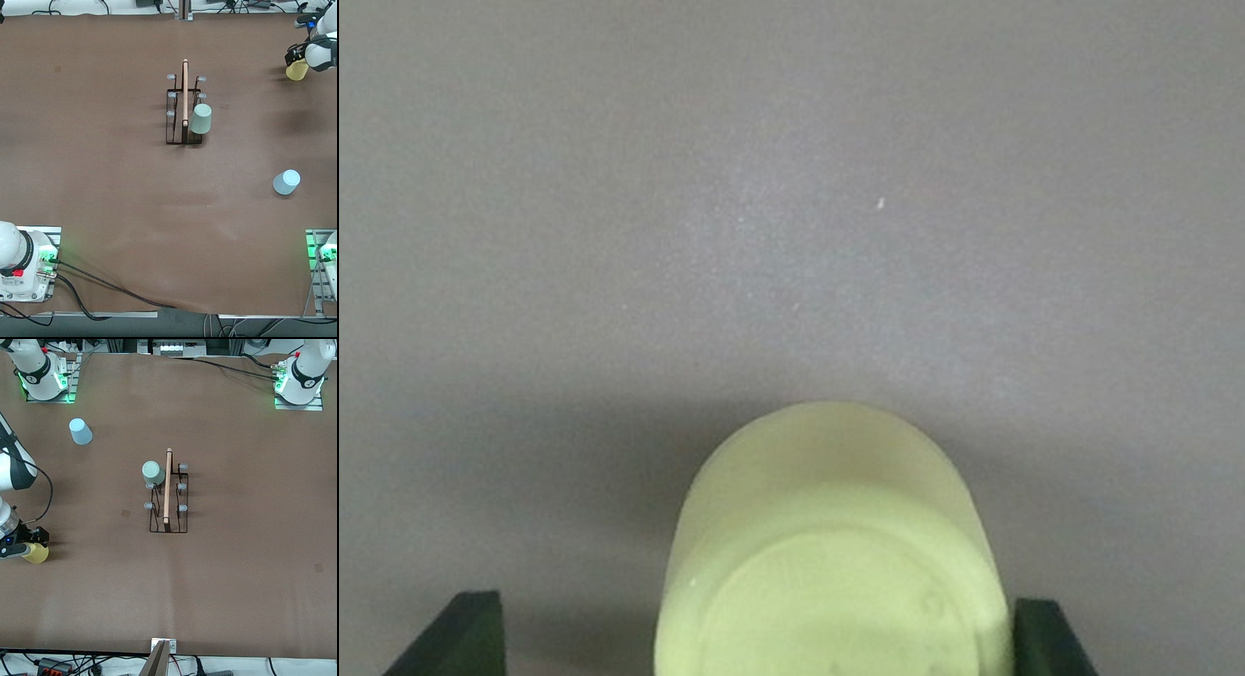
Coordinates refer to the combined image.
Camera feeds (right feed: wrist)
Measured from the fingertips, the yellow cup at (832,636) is 1.4 inches away.
